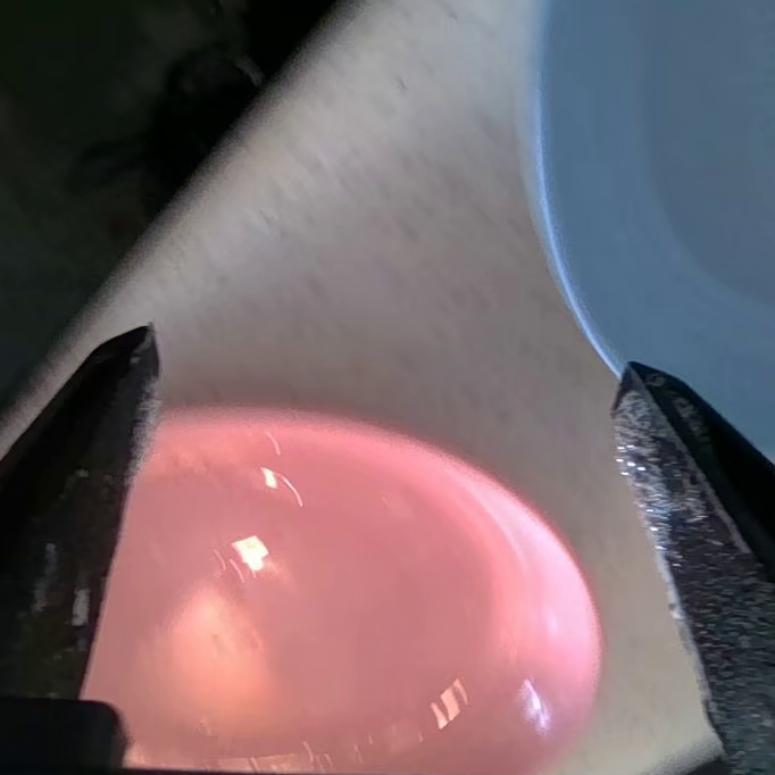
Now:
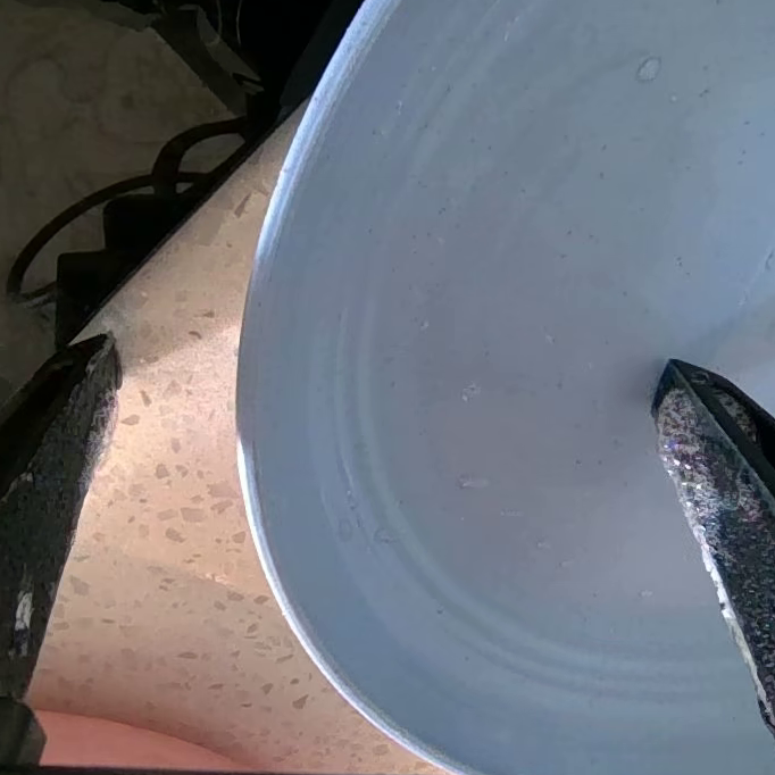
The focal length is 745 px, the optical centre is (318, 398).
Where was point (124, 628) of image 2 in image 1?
[326, 324]
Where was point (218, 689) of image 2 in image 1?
[402, 389]
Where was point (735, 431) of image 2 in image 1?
on the gripper
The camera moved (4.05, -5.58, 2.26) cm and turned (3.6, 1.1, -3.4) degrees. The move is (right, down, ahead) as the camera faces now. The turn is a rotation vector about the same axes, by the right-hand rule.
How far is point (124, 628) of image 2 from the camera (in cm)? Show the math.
In image 1: (326, 324)
Lens distortion: small
Without the rotation = (326, 324) rotated by (-3.6, -1.1, 3.4) degrees = (315, 371)
Disparity in y = 371 - 628 = -257 px
Pixels from centre = 371 - 398 = -27 px
Depth = (focal length * move down - pixels from centre * move ahead) / disparity = (745 * (-5.58) - (-27) * 2.26) / (-257) = (-4157.1 - (-61.02)) / (-257) = -4096.08 / (-257) = 15.9 cm
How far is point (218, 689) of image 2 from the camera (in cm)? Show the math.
In image 1: (402, 389)
Lens distortion: small
Without the rotation = (402, 389) rotated by (-3.6, -1.1, 3.4) degrees = (387, 440)
Disparity in y = 440 - 689 = -249 px
Pixels from centre = 440 - 398 = 42 px
Depth = (focal length * move down - pixels from centre * move ahead) / disparity = (745 * (-5.58) - 42 * 2.26) / (-249) = (-4157.1 - 94.92) / (-249) = -4252.02 / (-249) = 17.1 cm
